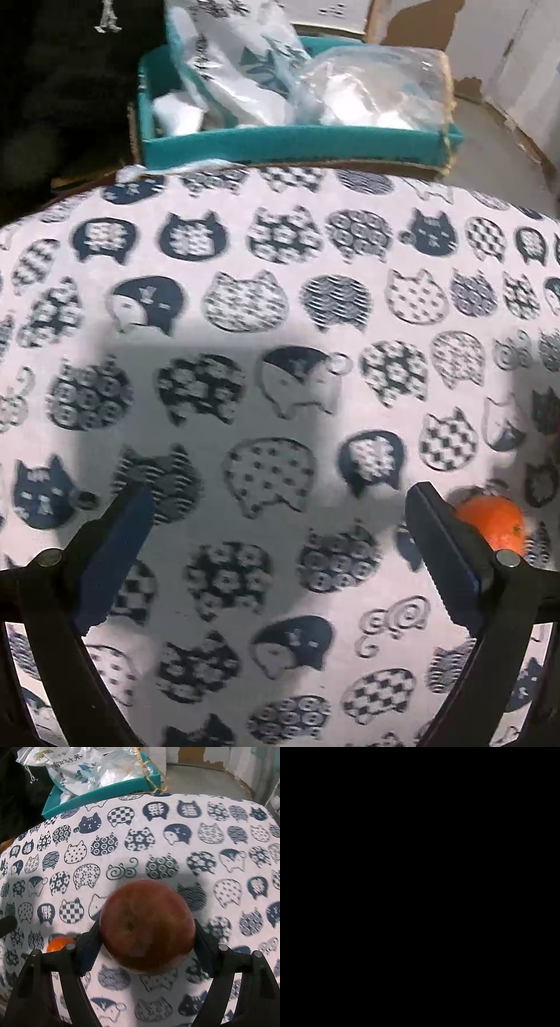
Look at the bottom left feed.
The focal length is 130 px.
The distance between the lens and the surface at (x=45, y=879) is 18 cm.
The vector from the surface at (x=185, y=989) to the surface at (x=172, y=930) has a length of 10 cm.
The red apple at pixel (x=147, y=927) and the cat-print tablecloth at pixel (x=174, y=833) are 14 cm apart.
